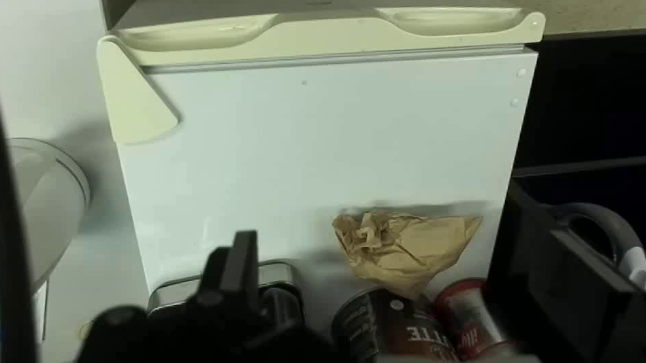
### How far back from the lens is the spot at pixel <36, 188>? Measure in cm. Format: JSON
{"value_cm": 53}

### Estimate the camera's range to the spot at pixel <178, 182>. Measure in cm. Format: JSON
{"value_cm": 56}

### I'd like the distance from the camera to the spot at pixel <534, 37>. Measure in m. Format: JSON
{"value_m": 0.55}

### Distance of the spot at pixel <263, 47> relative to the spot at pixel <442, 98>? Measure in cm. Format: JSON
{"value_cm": 20}

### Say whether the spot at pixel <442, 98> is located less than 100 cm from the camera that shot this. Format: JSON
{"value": true}

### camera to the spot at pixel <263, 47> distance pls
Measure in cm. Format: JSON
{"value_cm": 51}

